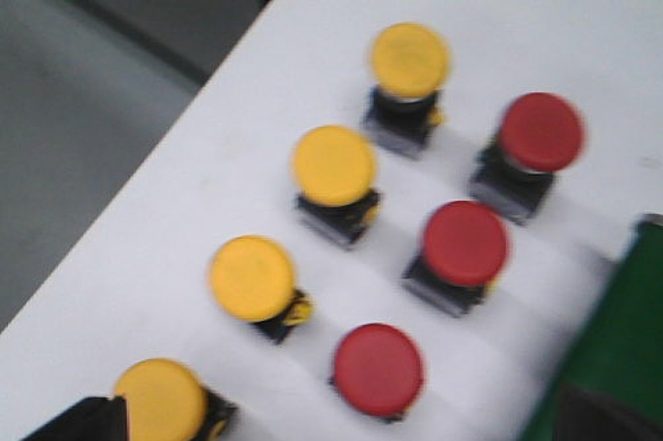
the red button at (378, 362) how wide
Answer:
0.036 meters.
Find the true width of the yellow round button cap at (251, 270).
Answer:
0.036 meters.
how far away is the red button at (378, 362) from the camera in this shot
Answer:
0.265 meters.
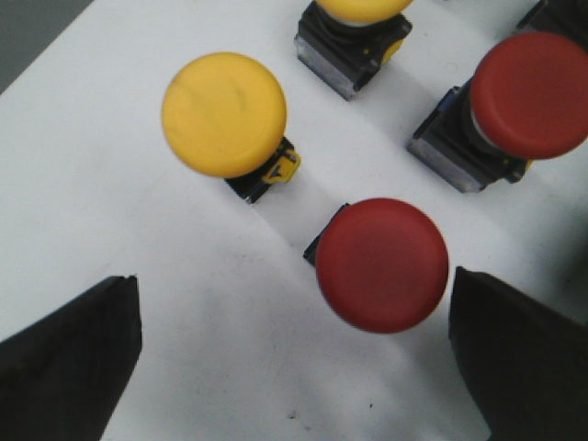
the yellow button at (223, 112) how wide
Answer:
0.038 meters.
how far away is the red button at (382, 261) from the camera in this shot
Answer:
0.129 meters.
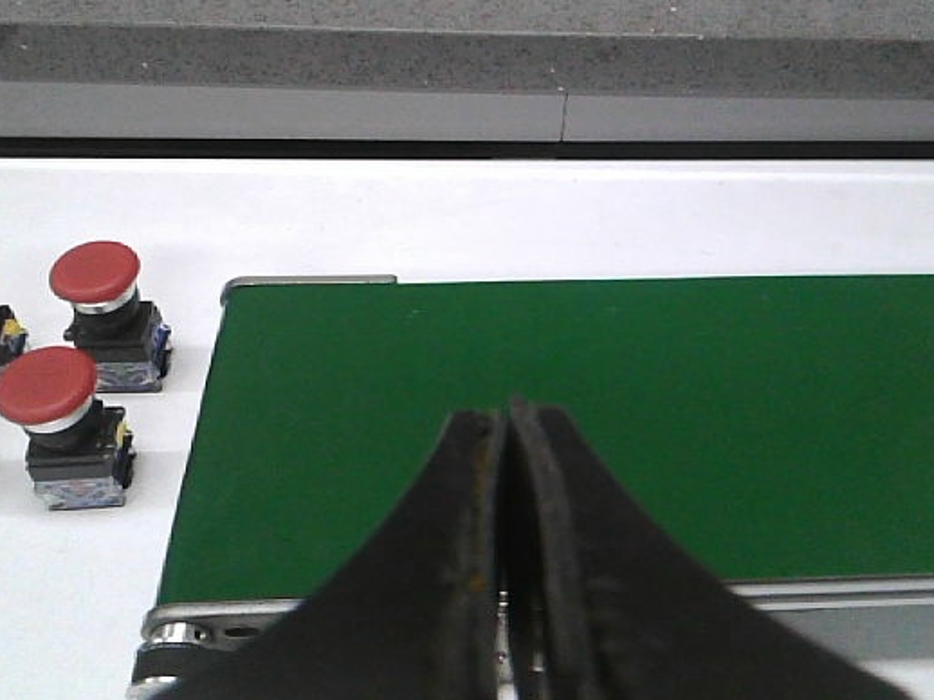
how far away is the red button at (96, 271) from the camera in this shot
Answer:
0.400 meters.
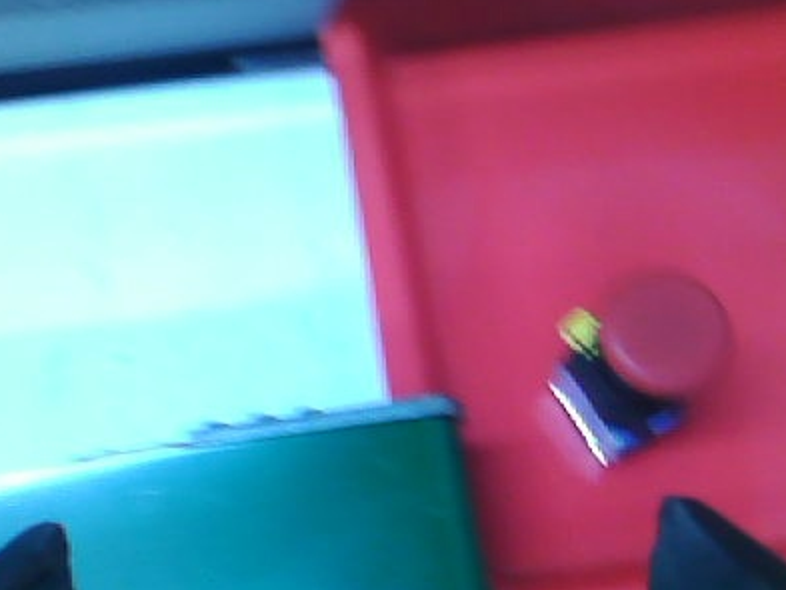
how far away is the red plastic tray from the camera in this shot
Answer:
0.407 meters.
